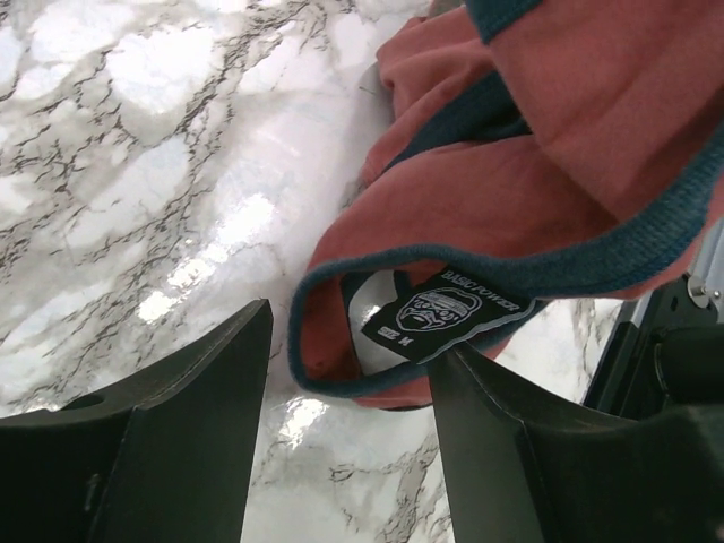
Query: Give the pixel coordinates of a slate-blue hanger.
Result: I can't see the slate-blue hanger here.
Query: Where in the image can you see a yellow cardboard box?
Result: I can't see the yellow cardboard box here.
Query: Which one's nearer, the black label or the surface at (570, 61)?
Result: The surface at (570, 61) is the nearer one.
